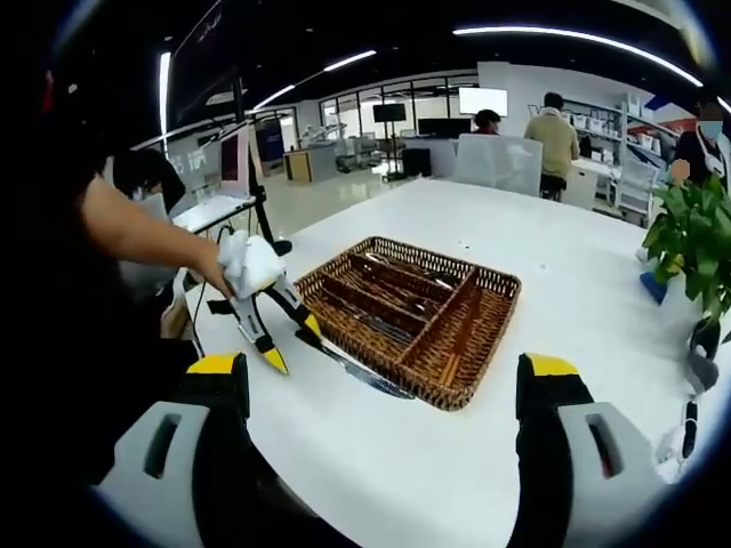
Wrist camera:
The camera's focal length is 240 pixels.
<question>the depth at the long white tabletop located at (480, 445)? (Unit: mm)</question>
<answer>Roughly 195 mm.</answer>
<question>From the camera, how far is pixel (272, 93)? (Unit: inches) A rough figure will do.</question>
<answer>Depth: 191 in.</answer>
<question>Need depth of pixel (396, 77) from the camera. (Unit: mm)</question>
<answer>Around 5006 mm.</answer>
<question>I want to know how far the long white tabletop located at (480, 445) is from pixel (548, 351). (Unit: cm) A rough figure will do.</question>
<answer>Around 19 cm.</answer>
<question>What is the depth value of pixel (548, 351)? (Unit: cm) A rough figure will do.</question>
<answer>Its depth is about 29 cm.</answer>
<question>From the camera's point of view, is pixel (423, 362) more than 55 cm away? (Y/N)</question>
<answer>N</answer>
